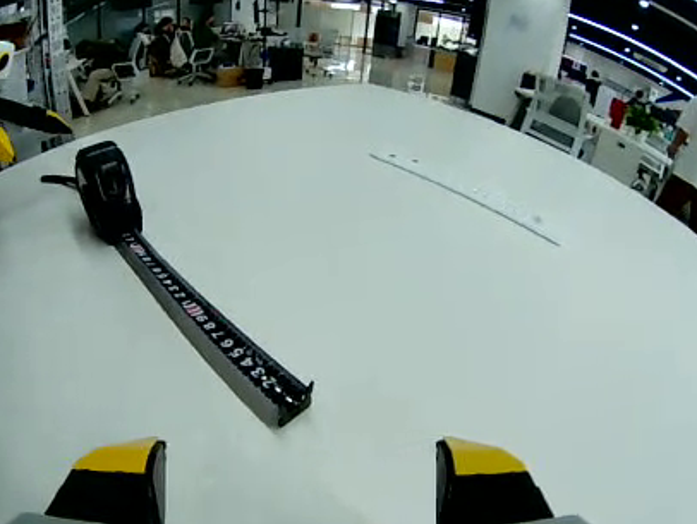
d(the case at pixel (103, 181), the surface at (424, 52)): 262in
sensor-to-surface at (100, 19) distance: 157in
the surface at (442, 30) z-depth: 213in
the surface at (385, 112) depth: 32in
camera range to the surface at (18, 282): 9in
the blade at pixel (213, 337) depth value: 8in
